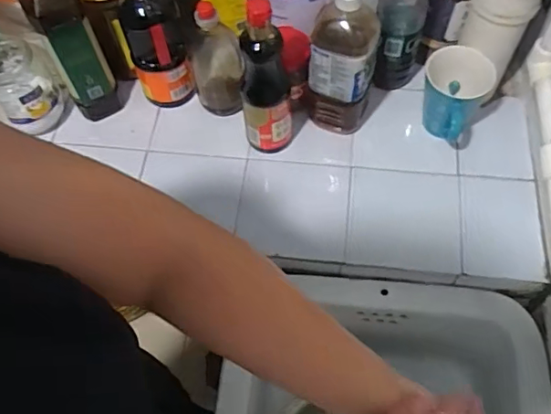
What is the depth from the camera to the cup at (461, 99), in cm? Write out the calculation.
Edges: (454, 44), (455, 145)
Physical size across the line of sight ≈ 13.7 cm
Size in pixels = √((455 − 454)² + (145 − 44)²) = 101 px
Focal length ≈ 550 px
Distance from the camera = focal length × physical size / size in pixels = 550 × 13.7 / 101 = 74.6 cm
